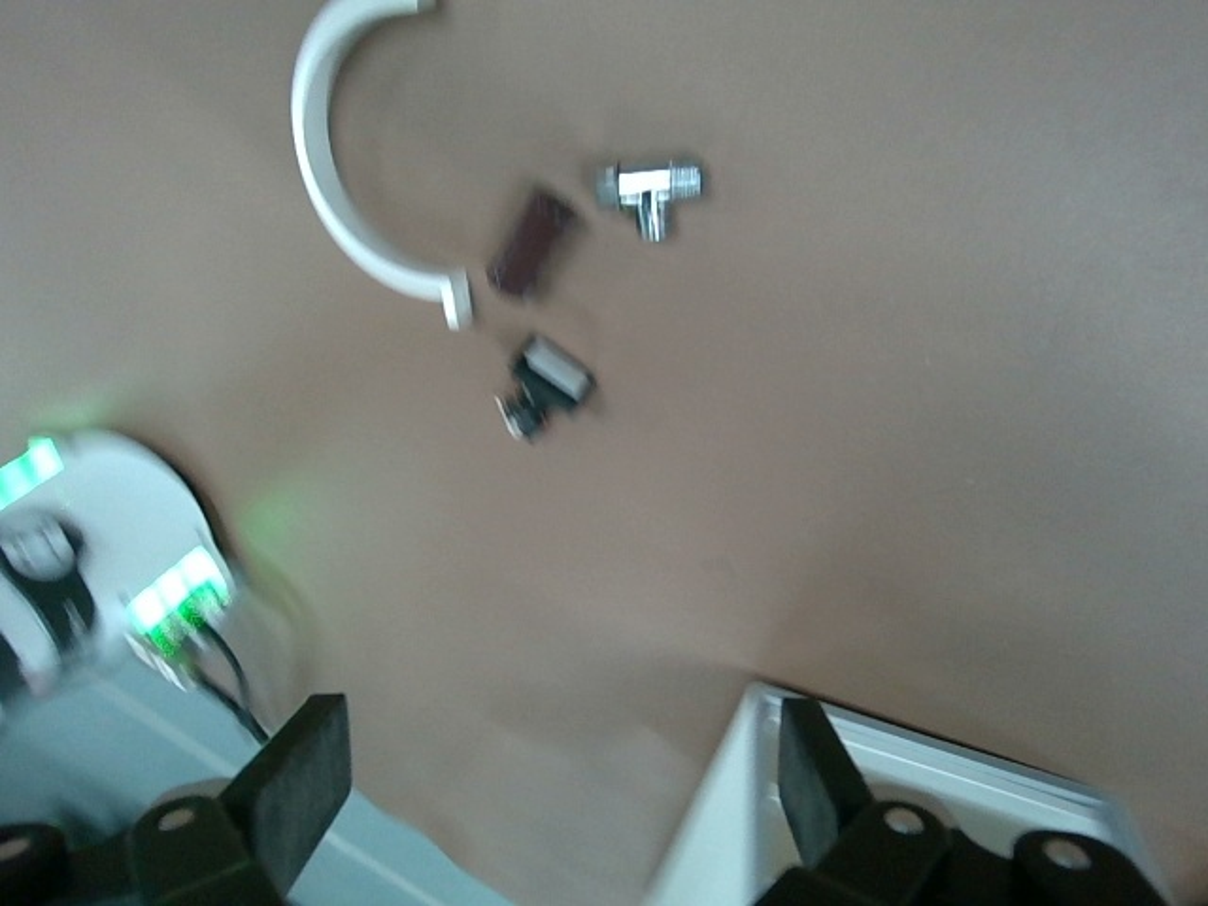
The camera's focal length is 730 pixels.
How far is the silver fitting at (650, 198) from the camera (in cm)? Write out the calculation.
Real size ~ 3.9 cm
Edges: (650, 165), (650, 240)
Apparent size = 240 - 165 = 75 px
Depth = focal length * real size / apparent size = 730 * 3.9 / 75 = 38.0 cm
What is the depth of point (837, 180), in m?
0.386
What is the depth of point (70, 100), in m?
0.463
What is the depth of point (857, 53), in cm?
35.7
